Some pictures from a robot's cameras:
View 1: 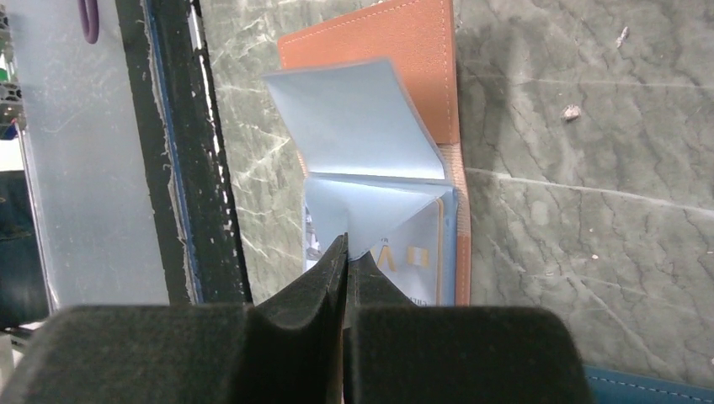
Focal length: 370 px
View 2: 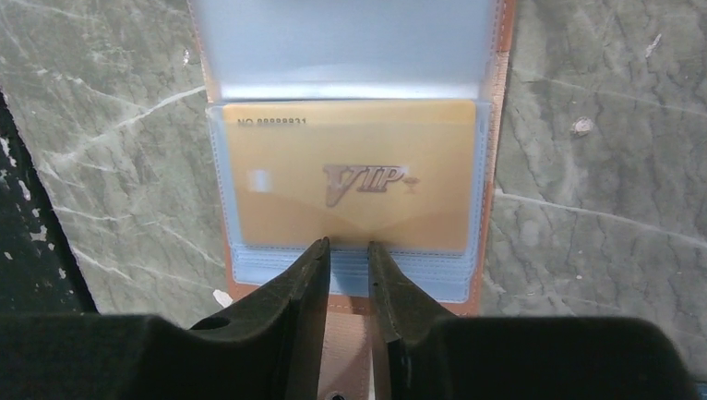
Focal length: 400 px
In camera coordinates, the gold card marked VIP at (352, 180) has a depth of 0.144 meters.
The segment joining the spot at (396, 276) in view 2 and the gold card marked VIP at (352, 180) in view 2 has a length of 0.049 meters.
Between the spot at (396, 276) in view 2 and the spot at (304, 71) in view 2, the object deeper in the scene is the spot at (304, 71) in view 2.
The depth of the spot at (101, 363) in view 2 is 0.031 meters.
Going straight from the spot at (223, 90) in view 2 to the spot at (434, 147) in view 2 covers 0.079 meters.
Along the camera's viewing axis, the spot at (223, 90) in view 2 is 0.147 meters out.
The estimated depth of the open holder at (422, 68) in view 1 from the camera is 0.139 meters.
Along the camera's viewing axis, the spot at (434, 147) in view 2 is 0.135 meters out.
